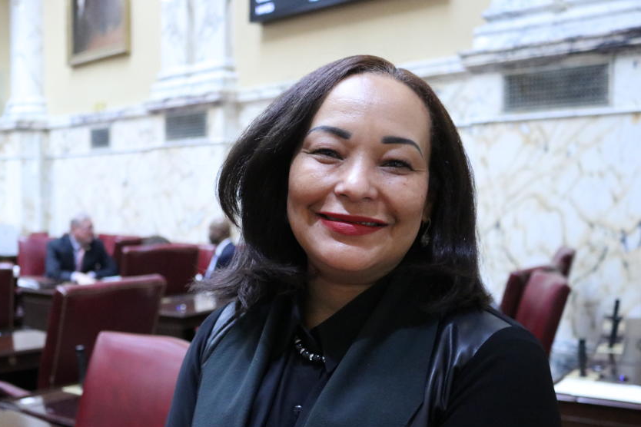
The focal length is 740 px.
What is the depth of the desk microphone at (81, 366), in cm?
254.5
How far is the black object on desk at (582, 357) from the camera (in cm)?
267.1
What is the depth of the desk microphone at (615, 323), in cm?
349.8
